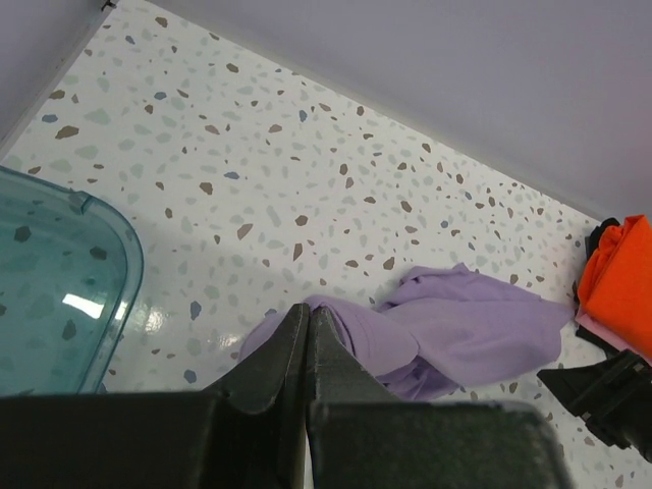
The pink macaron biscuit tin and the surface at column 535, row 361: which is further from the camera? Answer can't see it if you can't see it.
can't see it
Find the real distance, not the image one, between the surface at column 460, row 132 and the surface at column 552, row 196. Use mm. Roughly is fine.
229
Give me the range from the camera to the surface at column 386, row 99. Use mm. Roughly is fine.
658
